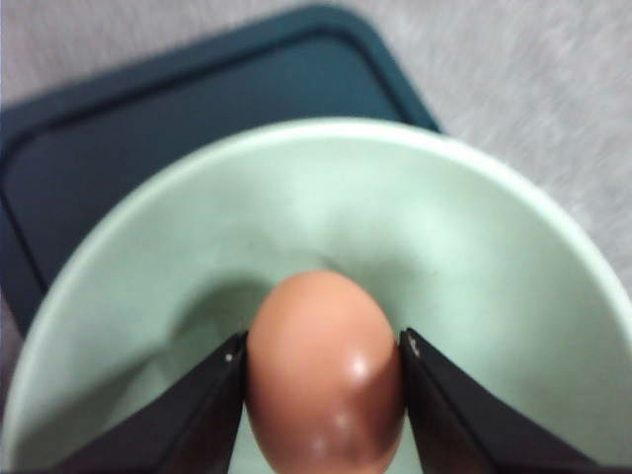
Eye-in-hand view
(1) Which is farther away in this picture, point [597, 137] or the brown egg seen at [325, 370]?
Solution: Looks like point [597, 137].
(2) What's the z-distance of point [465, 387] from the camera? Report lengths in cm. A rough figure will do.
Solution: 9 centimeters.
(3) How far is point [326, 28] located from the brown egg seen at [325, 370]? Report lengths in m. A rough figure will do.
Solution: I'd say 0.15 meters.
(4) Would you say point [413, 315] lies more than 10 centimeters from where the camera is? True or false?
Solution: true
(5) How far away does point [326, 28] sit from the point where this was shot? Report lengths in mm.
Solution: 189 millimeters from the camera.
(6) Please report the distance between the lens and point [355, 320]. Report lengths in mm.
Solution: Its depth is about 111 millimeters.
